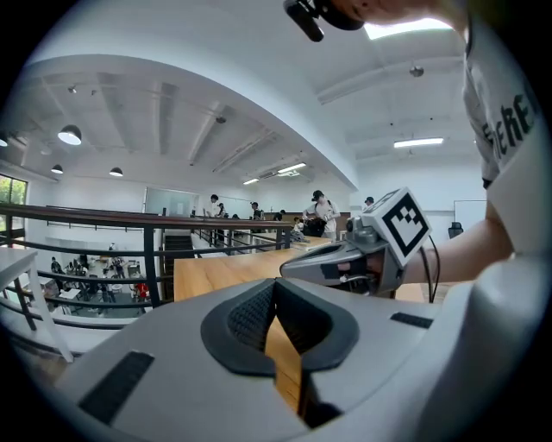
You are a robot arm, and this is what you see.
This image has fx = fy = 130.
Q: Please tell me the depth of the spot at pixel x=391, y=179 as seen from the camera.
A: Depth: 3.16 m.
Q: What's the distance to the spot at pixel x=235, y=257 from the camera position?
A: I'd estimate 0.81 m.
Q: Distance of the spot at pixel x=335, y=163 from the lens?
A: Roughly 2.33 m from the viewpoint.
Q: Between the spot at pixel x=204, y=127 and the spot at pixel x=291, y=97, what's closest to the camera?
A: The spot at pixel x=291, y=97 is in front.
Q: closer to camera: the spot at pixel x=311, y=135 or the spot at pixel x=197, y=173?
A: The spot at pixel x=311, y=135, it seems.
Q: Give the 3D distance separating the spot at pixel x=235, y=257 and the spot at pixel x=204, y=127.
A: Close to 3.75 m.
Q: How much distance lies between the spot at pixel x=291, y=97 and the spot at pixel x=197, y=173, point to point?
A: I get 5.34 m.
